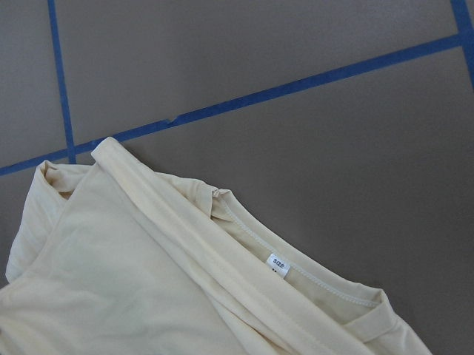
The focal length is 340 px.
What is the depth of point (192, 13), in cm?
34.0
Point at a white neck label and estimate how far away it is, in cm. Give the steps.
Pixel: (280, 266)
Endpoints: (268, 258), (287, 271)
Apparent size = √((287 - 268)² + (271 - 258)²) = 23 px
Real size ≈ 1.9 cm
Depth = focal length × real size / apparent size = 340 × 1.9 / 23 = 28.1 cm
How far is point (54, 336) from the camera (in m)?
0.36
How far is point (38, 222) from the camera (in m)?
0.37
